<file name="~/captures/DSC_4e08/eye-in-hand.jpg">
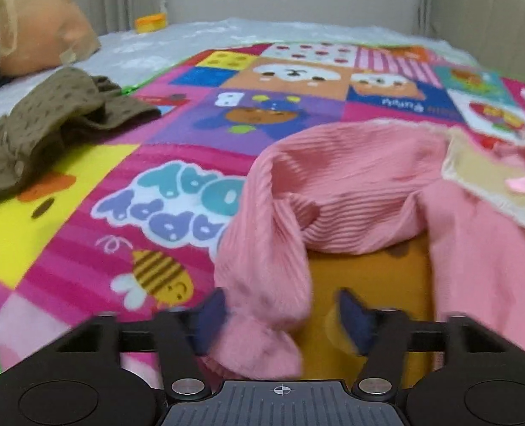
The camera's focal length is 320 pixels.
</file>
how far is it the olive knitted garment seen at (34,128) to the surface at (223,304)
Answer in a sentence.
As the crow flies, the olive knitted garment seen at (34,128) to the surface at (223,304) is 11.7 inches.

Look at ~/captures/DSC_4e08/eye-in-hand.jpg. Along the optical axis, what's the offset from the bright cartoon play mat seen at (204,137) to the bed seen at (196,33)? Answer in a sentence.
Along the optical axis, the bed seen at (196,33) lies beyond the bright cartoon play mat seen at (204,137) by 21.2 inches.

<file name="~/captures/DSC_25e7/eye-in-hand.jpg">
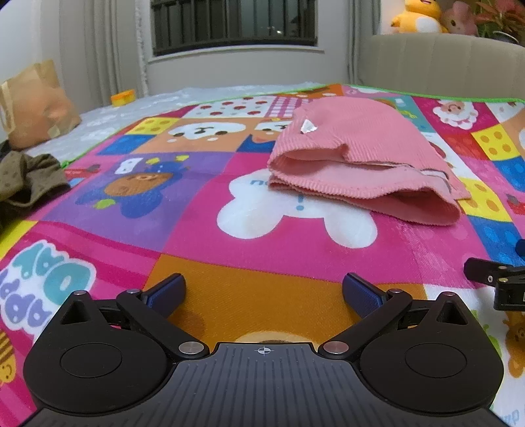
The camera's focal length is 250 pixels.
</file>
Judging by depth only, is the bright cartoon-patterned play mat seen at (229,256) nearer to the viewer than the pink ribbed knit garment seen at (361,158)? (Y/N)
Y

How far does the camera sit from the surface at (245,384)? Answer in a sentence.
The distance between the lens and the surface at (245,384) is 1.8 inches.

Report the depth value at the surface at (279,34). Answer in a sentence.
The surface at (279,34) appears at a camera distance of 63.8 inches.

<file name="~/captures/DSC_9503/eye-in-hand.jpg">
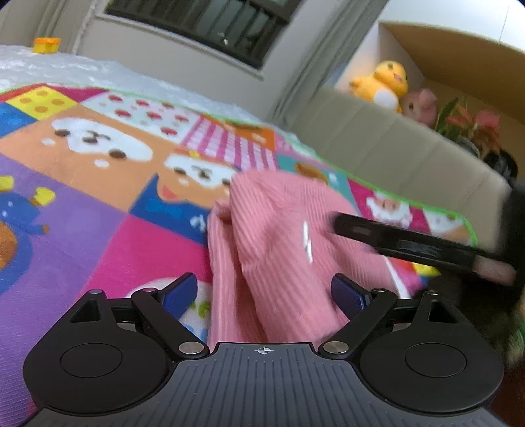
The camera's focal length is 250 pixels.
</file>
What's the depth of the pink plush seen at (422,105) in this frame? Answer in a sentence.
The pink plush seen at (422,105) appears at a camera distance of 38.8 inches.

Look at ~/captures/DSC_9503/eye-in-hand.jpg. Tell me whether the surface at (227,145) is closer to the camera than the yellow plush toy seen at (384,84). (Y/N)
Y

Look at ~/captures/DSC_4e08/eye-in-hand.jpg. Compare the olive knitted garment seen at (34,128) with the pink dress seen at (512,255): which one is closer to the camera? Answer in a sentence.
When the olive knitted garment seen at (34,128) and the pink dress seen at (512,255) are compared by distance to the camera, the closer is the pink dress.

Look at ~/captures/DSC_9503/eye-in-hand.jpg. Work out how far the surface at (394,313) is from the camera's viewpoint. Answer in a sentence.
The camera depth at the surface at (394,313) is 3.1 inches.

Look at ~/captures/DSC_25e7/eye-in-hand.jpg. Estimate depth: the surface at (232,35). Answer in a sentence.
The surface at (232,35) is at a depth of 62.7 inches.

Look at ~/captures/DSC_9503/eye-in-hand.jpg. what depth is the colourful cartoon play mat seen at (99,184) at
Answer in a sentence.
The estimated depth of the colourful cartoon play mat seen at (99,184) from the camera is 6.9 inches.

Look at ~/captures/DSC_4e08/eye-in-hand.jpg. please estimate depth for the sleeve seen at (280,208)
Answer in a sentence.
Seen from the camera, the sleeve seen at (280,208) lies at a depth of 6.9 inches.

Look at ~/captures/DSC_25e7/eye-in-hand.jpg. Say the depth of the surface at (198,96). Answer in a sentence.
The depth of the surface at (198,96) is 30.6 inches.

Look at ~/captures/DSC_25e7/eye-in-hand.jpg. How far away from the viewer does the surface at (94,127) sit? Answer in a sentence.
From the look of it, the surface at (94,127) is 23.5 inches from the camera.

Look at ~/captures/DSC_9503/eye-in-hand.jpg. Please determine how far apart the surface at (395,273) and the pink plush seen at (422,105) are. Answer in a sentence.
The actual distance between the surface at (395,273) and the pink plush seen at (422,105) is close to 43.7 inches.

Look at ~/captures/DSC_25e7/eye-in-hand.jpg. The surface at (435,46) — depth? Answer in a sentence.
In camera coordinates, the surface at (435,46) has a depth of 20.0 inches.

